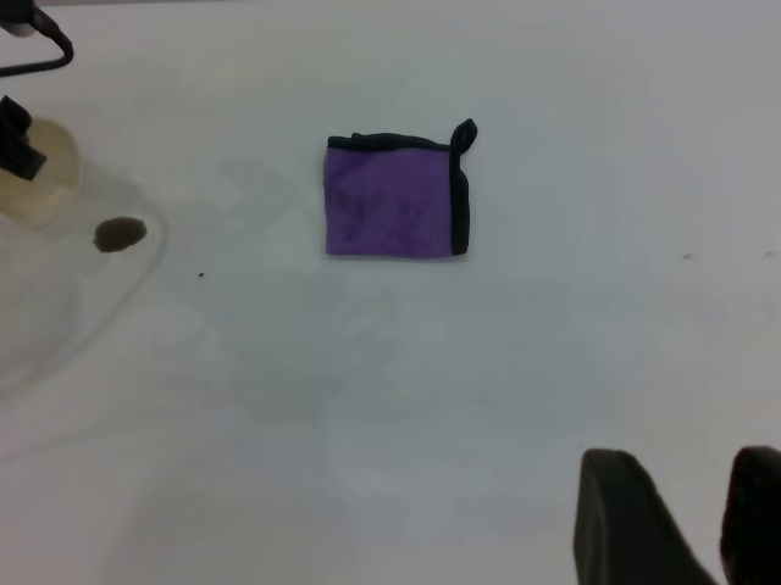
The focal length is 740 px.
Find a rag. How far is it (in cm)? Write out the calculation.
Position in the image: (393, 201)
Edges: (323, 189), (467, 189)
Apparent size = 467 - 323 = 144 px
Physical size ≈ 11.8 cm
Depth = focal length * physical size / apparent size = 740 * 11.8 / 144 = 60.6 cm
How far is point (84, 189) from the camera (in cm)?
63.2
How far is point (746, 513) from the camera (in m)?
0.12
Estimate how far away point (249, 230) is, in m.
0.60
